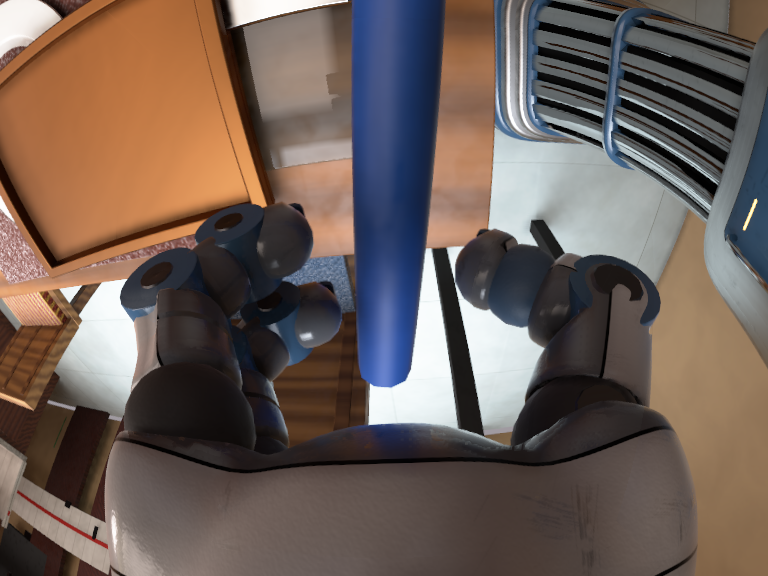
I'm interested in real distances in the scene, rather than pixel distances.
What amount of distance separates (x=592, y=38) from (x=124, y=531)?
0.751 meters

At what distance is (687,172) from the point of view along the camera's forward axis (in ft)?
1.032

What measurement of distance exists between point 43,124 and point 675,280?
1.938 metres

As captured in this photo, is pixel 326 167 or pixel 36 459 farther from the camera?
pixel 36 459

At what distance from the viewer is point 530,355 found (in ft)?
5.580

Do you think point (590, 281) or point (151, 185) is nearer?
point (590, 281)

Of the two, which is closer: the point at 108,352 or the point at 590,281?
the point at 590,281

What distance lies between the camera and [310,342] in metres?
0.109

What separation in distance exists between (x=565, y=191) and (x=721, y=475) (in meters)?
1.372

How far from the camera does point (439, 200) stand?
0.852 feet

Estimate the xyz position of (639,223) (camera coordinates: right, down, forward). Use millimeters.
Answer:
(1054, -266, 1130)

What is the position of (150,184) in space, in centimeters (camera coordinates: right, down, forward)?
(-18.1, -8.0, 21.5)

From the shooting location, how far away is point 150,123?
0.184m

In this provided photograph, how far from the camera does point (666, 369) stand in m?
1.263

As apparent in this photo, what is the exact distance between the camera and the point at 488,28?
0.170m

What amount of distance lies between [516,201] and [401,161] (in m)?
1.153

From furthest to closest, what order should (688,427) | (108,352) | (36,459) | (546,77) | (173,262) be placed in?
(36,459) → (108,352) → (688,427) → (546,77) → (173,262)

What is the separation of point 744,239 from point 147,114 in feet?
1.733

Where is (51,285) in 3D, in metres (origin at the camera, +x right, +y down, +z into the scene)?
(-0.465, -0.004, 0.321)

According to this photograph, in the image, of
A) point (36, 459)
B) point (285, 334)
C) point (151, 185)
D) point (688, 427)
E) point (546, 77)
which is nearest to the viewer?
point (285, 334)

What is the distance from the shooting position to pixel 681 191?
1.145ft

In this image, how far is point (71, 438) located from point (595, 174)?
4602 millimetres

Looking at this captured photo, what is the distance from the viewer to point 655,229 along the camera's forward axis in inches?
44.97
